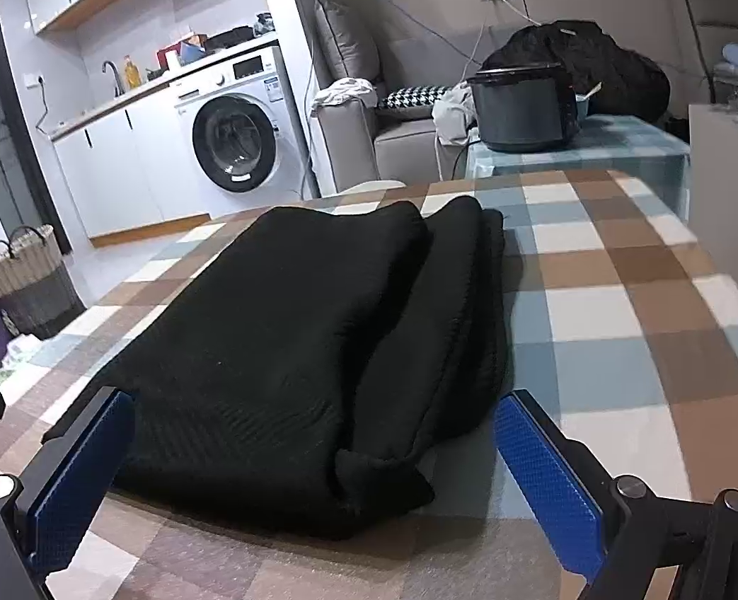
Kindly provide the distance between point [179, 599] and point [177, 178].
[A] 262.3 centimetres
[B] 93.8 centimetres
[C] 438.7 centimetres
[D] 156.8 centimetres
[A] 262.3 centimetres
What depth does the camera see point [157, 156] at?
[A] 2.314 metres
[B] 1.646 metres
[A] 2.314 metres
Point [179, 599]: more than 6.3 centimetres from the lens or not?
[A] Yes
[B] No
[A] Yes
